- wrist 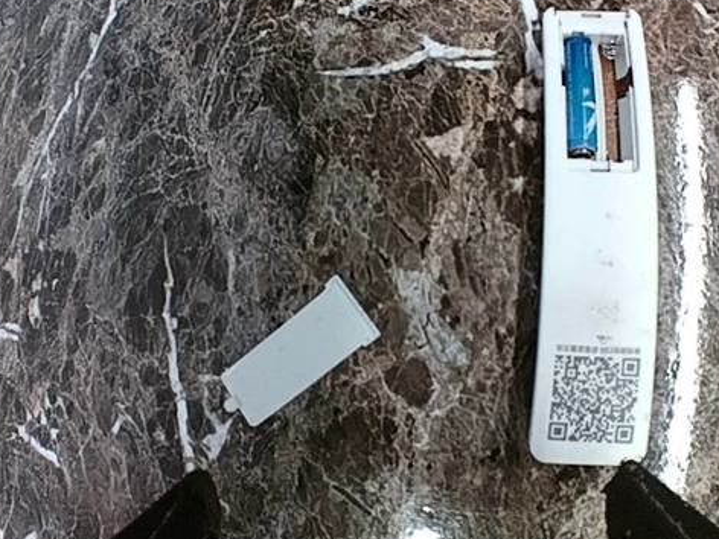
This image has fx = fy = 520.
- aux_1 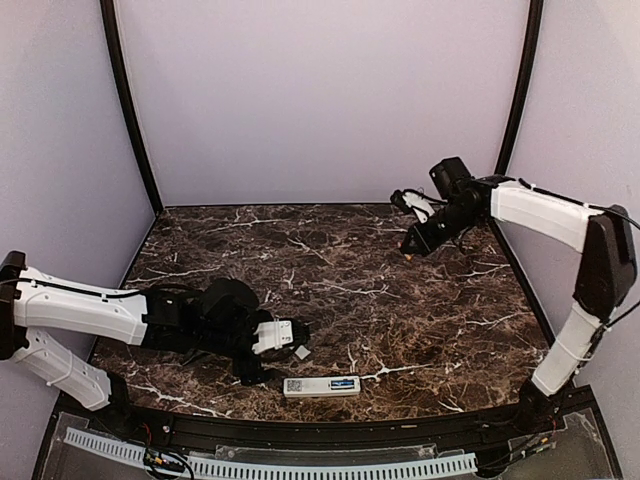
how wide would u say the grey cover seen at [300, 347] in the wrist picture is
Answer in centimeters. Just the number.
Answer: 2.3
